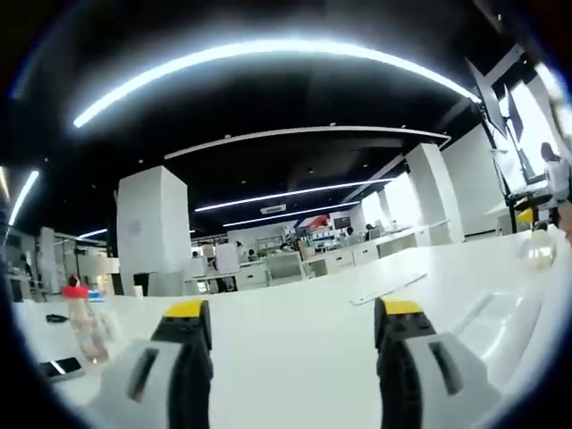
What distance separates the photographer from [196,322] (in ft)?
0.24

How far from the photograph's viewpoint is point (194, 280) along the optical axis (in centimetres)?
229.2

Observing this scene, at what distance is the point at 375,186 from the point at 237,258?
4.97 m

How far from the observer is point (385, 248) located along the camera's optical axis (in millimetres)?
3542

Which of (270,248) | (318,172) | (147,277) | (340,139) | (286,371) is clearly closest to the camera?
(286,371)

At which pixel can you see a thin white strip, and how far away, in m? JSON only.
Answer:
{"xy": [389, 289], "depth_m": 0.510}

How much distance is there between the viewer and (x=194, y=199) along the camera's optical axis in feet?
13.97

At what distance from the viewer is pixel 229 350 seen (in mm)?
305

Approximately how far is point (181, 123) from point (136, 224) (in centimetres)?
173.1

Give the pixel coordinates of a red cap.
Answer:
(75, 292)

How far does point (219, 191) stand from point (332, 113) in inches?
118.95

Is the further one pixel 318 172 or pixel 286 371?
pixel 318 172

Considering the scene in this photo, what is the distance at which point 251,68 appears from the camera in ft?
5.45

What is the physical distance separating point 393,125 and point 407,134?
65.4cm

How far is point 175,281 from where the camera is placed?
1.32 meters

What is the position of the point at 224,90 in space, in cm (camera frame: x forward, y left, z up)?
(187.3, 81.7, 153.1)

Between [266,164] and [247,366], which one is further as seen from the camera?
[266,164]

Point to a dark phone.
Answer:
(61, 368)

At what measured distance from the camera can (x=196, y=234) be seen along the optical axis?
17.318 feet

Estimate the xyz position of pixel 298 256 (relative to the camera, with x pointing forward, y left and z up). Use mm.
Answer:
(2177, -88, -493)
